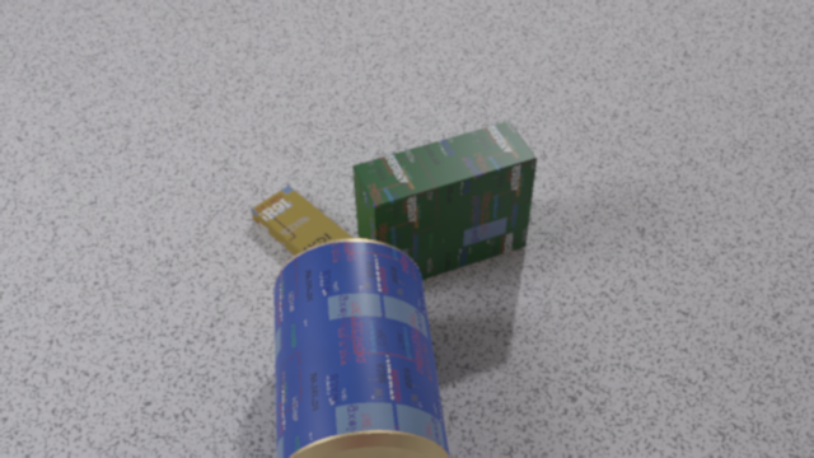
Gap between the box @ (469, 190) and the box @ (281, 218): 0.003 m
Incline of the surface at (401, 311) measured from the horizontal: 39 degrees
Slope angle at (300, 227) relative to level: 0 degrees
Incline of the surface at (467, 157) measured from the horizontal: 0 degrees
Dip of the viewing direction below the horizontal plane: 48 degrees
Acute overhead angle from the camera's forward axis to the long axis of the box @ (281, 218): 43 degrees
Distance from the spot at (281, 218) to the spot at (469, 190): 0.120 m
